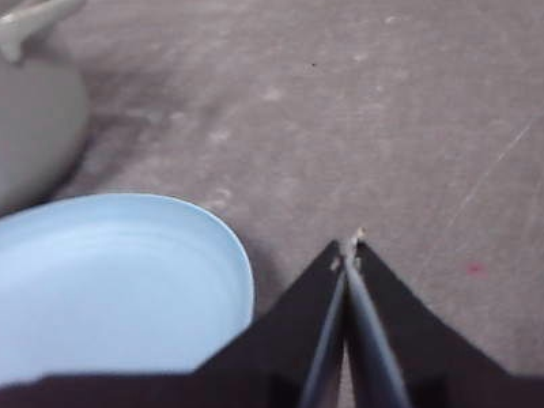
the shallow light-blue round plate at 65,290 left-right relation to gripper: Left
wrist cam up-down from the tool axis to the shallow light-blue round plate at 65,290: 116 millimeters down
